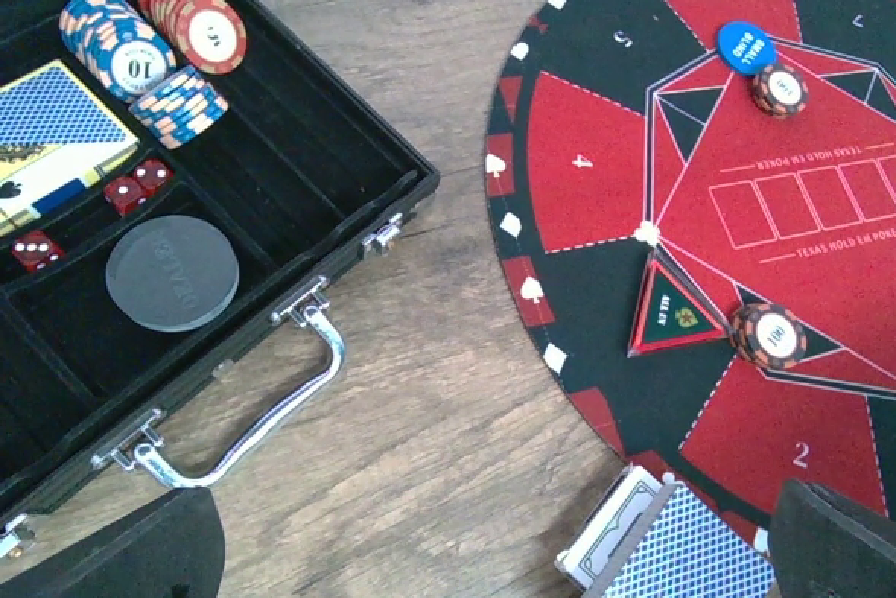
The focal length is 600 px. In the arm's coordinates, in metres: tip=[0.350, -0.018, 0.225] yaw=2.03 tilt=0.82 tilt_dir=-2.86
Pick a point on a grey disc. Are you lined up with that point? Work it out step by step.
Grey disc: at (174, 268)
Where the gripper would land if lowered vertically: (414, 529)
Error right in the image ≈ -0.126 m
Error up in the image ≈ 0.122 m
Image right, in the arm's axes = (cos(yaw), sin(yaw)) = (cos(2.03), sin(2.03)) = (-0.443, 0.896)
Image up, in the arm's axes = (-sin(yaw), cos(yaw)) = (-0.896, -0.443)
Move = error right × image right + error up × image up = -0.126 × (-0.443, 0.896) + 0.122 × (-0.896, -0.443) = (-0.053, -0.167) m
Goal = tip + move = (0.350, -0.018) + (-0.053, -0.167) = (0.297, -0.185) m
Distance to move = √((-0.053)² + (-0.167)²) = 0.175 m
Lined up (within 0.02 m)? 0.175 ≥ 0.02, so no
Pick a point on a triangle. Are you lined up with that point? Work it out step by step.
Triangle: at (674, 317)
Where the gripper would land if lowered vertically: (414, 529)
Error right in the image ≈ 0.150 m
Error up in the image ≈ 0.118 m
Image right, in the arm's axes = (cos(yaw), sin(yaw)) = (cos(2.03), sin(2.03)) = (-0.443, 0.896)
Image up, in the arm's axes = (-sin(yaw), cos(yaw)) = (-0.896, -0.443)
Move = error right × image right + error up × image up = 0.150 × (-0.443, 0.896) + 0.118 × (-0.896, -0.443) = (-0.172, 0.082) m
Goal = tip + move = (0.350, -0.018) + (-0.172, 0.082) = (0.178, 0.064) m
Distance to move = √((-0.172)² + 0.082²) = 0.191 m
Lined up (within 0.02 m)? 0.191 ≥ 0.02, so no
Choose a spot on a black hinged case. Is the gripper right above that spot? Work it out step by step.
Black hinged case: at (309, 183)
Where the gripper would land if lowered vertically: (414, 529)
Error right in the image ≈ -0.065 m
Error up in the image ≈ 0.175 m
Image right, in the arm's axes = (cos(yaw), sin(yaw)) = (cos(2.03), sin(2.03)) = (-0.443, 0.896)
Image up, in the arm's axes = (-sin(yaw), cos(yaw)) = (-0.896, -0.443)
Move = error right × image right + error up × image up = -0.065 × (-0.443, 0.896) + 0.175 × (-0.896, -0.443) = (-0.128, -0.136) m
Goal = tip + move = (0.350, -0.018) + (-0.128, -0.136) = (0.222, -0.154) m
Distance to move = √((-0.128)² + (-0.136)²) = 0.187 m
Lined up (within 0.02 m)? 0.187 ≥ 0.02, so no
